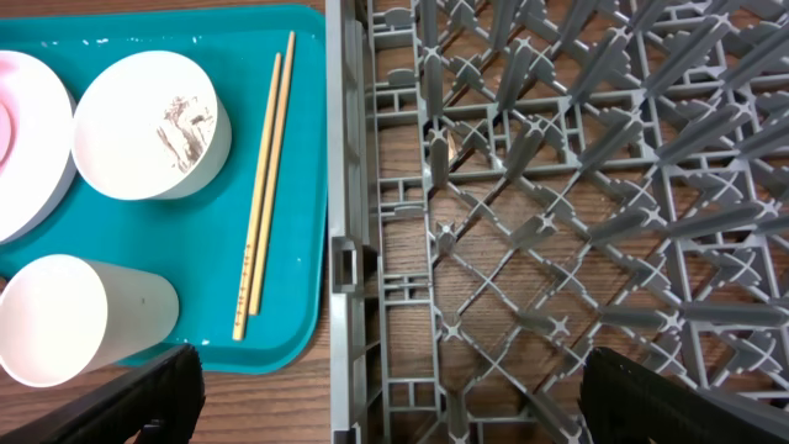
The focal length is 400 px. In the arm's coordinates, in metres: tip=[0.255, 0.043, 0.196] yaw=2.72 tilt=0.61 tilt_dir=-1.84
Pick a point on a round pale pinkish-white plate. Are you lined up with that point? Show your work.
Round pale pinkish-white plate: pixel (37, 164)
Spot straight below the gripper: (421, 315)
Error right in the image ≈ -0.345 m
Error up in the image ≈ 0.129 m
Image right, in the arm's axes = (cos(yaw), sin(yaw)) = (cos(2.72), sin(2.72)) = (-0.912, 0.409)
Image up, in the arm's axes = (-sin(yaw), cos(yaw)) = (-0.409, -0.912)
Move = error right * image right + error up * image up = -0.345 * (-0.912, 0.409) + 0.129 * (-0.409, -0.912) = (0.262, -0.259) m
Target = tip + move = (0.255, 0.043) + (0.262, -0.259) = (0.517, -0.216) m
Length of the move = sqrt(0.262^2 + (-0.259)^2) = 0.368 m
Lined up (within 0.02 m)? 0.368 >= 0.02, so no
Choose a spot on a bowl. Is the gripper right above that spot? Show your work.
Bowl: pixel (138, 131)
Spot straight below the gripper: (421, 315)
Error right in the image ≈ -0.236 m
Error up in the image ≈ 0.150 m
Image right, in the arm's axes = (cos(yaw), sin(yaw)) = (cos(2.72), sin(2.72)) = (-0.912, 0.409)
Image up, in the arm's axes = (-sin(yaw), cos(yaw)) = (-0.409, -0.912)
Move = error right * image right + error up * image up = -0.236 * (-0.912, 0.409) + 0.150 * (-0.409, -0.912) = (0.154, -0.233) m
Target = tip + move = (0.255, 0.043) + (0.154, -0.233) = (0.409, -0.190) m
Length of the move = sqrt(0.154^2 + (-0.233)^2) = 0.279 m
Lined up (within 0.02 m)? 0.279 >= 0.02, so no
